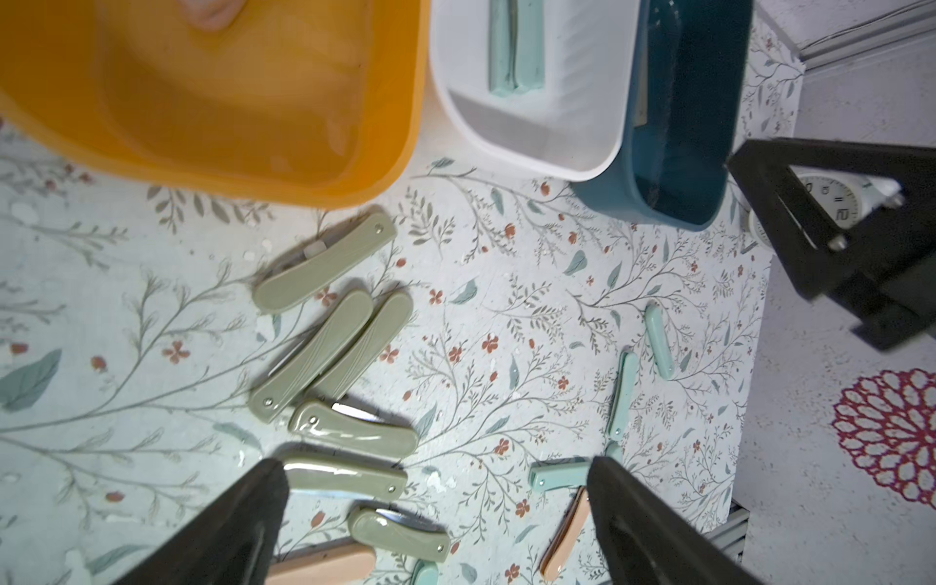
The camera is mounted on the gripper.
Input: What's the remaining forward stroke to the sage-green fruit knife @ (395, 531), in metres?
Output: 0.087 metres
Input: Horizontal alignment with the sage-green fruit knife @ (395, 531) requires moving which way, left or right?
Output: left
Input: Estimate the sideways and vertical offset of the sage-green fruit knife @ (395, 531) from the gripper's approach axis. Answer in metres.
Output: 0.039 metres to the left, 0.184 metres down
